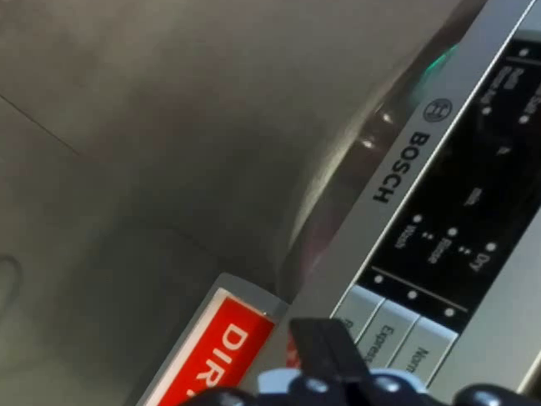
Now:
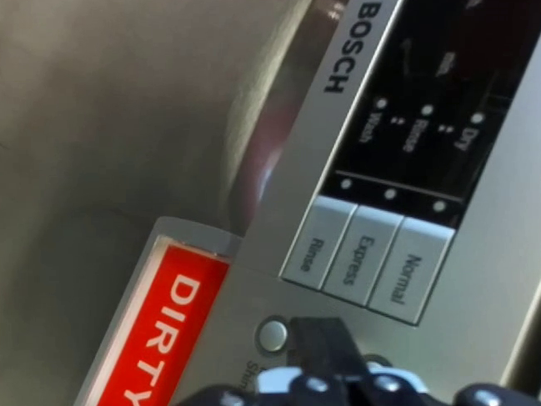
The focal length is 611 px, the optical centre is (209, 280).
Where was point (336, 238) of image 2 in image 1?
[363, 322]
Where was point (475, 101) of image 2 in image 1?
[491, 232]
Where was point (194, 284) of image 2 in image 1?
[243, 335]
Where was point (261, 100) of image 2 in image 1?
[321, 189]
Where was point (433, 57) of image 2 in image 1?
[464, 189]
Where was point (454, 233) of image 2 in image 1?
[457, 336]
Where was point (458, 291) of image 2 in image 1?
[452, 384]
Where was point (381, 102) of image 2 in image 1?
[417, 217]
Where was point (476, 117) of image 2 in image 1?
[490, 246]
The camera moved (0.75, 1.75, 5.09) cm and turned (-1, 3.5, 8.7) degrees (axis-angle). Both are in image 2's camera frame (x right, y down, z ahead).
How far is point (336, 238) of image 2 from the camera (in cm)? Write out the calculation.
Match in image 1: (363, 322)
Lens distortion: small
With the camera's turn undone = (363, 322) rotated by (1, -3.5, -8.7) degrees = (328, 290)
Disparity in y = 290 - 238 = 52 px
Pixels from centre = 290 - 280 = 10 px
Depth = (focal length * move down - pixels from centre * move ahead) / disparity = (611 * 1.75 - 10 * 5.09) / 52 = (1069.25 - 50.9) / 52 = 1018.35 / 52 = 19.6 cm
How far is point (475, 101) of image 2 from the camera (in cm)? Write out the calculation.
Match in image 1: (491, 232)
Lens distortion: small
With the camera's turn undone = (491, 232) rotated by (1, -3.5, -8.7) degrees = (437, 184)
Disparity in y = 184 - 101 = 83 px
Pixels from centre = 184 - 280 = -96 px
Depth = (focal length * move down - pixels from centre * move ahead) / disparity = (611 * 1.75 - (-96) * 5.09) / 83 = (1069.25 - (-488.64)) / 83 = 1557.89 / 83 = 18.8 cm
